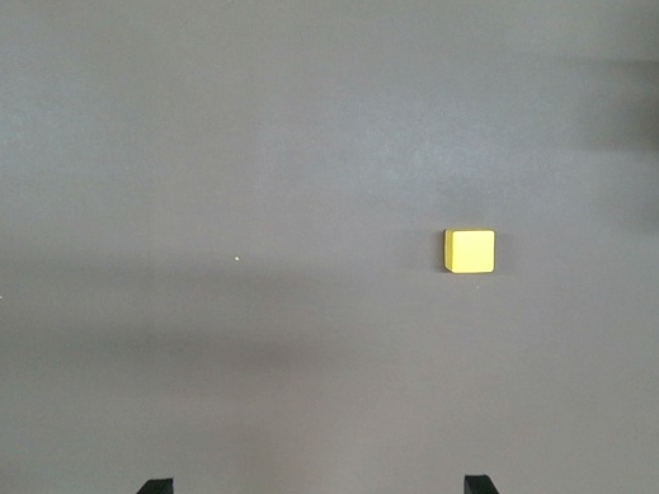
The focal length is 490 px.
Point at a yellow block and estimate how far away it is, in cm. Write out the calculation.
Pixel: (469, 247)
Edges: (445, 250), (494, 250)
Span in pixels = 494 - 445 = 49 px
Actual span ≈ 5.9 cm
Depth = focal length * actual span / span in pixels = 490 * 5.9 / 49 = 59.0 cm
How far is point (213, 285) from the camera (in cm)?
63.9
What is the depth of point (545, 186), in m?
0.617
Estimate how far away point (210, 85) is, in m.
0.588
